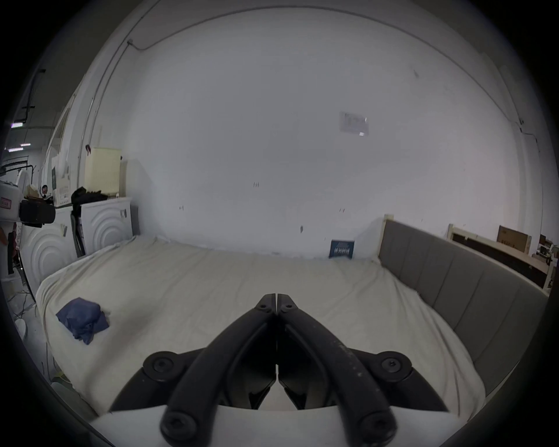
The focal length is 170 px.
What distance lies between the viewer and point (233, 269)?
840 mm

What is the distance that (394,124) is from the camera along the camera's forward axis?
0.920 meters

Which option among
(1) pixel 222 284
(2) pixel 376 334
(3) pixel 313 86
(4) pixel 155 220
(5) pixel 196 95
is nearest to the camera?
(2) pixel 376 334

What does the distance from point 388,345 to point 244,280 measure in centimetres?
65.0

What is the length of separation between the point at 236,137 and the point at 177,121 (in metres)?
0.632

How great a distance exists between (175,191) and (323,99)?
1.365 m

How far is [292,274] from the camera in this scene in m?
0.836

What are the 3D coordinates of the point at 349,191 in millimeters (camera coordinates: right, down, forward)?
(483, -228, 1068)

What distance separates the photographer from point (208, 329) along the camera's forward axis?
0.415 m

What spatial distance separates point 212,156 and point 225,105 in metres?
0.423

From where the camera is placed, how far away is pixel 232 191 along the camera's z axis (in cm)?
114.9

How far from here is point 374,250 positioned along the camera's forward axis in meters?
1.118

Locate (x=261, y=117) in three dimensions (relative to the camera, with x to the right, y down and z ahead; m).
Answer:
(-0.135, -0.768, 1.026)

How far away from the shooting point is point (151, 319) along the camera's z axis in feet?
1.243

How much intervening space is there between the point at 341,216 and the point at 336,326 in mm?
793

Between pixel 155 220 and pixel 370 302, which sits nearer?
pixel 370 302

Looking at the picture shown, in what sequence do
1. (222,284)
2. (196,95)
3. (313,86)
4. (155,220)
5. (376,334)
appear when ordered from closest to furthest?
(376,334), (222,284), (313,86), (196,95), (155,220)

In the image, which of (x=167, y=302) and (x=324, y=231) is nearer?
(x=167, y=302)

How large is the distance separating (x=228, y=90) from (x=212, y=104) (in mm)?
165

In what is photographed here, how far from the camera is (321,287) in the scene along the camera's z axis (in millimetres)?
707

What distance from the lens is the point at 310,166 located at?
1.065 metres

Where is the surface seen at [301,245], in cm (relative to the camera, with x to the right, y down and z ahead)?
(15.5, 15.4, 116.8)

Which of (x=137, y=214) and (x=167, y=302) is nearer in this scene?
(x=167, y=302)
